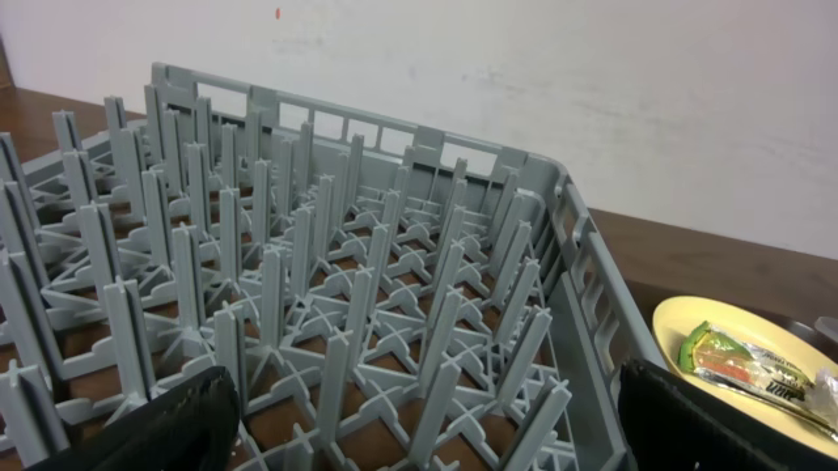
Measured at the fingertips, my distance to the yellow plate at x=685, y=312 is 41.2cm.
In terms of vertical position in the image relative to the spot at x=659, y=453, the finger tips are further up.
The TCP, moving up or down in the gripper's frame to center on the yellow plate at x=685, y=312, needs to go 17.6cm down.
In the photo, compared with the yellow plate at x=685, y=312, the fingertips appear lower.
